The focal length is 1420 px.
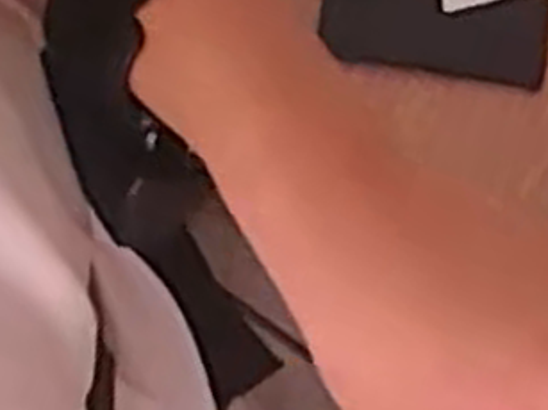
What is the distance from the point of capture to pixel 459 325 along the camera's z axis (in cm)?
37.6

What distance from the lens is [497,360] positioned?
0.375 meters

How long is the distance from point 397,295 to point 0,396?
0.107 m

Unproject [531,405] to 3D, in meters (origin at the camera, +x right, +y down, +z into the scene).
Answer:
(0.068, 0.053, 0.379)

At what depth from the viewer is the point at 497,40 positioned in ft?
3.486

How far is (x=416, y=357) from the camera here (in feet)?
1.247

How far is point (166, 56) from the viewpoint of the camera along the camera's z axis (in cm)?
39.5

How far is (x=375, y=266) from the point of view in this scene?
0.380 m

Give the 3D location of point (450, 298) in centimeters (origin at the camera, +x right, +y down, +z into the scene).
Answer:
(4.7, 2.5, 37.6)

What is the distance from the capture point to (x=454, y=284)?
0.377 meters

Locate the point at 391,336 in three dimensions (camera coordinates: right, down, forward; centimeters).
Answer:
(3.1, 3.5, 38.0)

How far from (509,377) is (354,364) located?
41 millimetres

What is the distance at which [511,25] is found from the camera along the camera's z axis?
106.3 centimetres

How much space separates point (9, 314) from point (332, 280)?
86 millimetres

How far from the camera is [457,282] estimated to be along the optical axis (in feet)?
1.237

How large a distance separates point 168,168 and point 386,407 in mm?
104

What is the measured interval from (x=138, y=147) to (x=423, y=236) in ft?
0.331

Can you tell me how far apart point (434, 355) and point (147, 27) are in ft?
0.392
